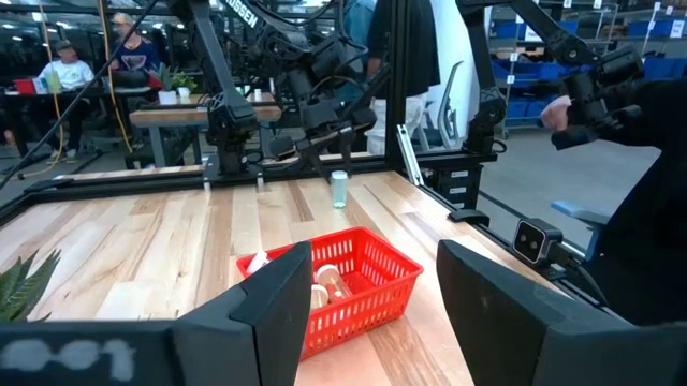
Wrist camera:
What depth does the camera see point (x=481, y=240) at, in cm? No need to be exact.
49
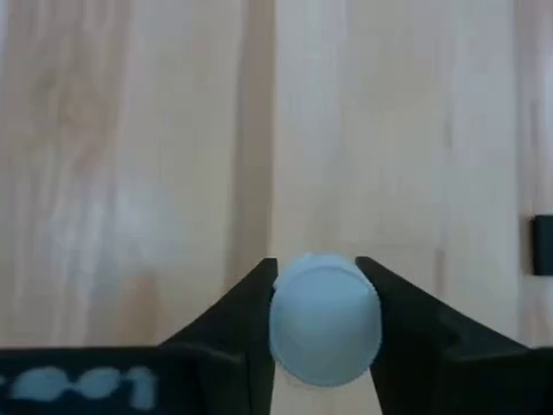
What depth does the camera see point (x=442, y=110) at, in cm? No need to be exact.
16
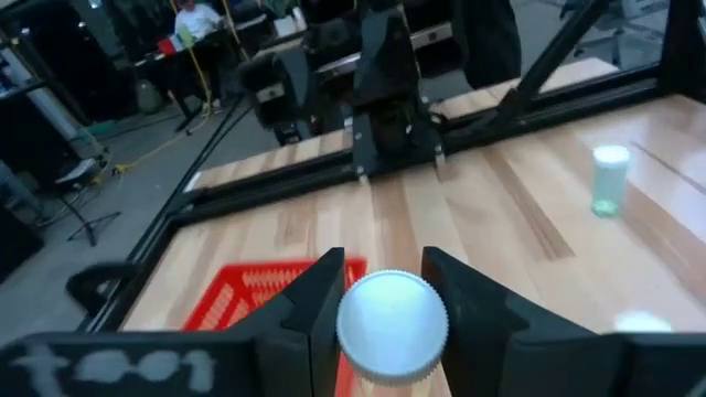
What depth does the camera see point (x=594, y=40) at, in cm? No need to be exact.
234
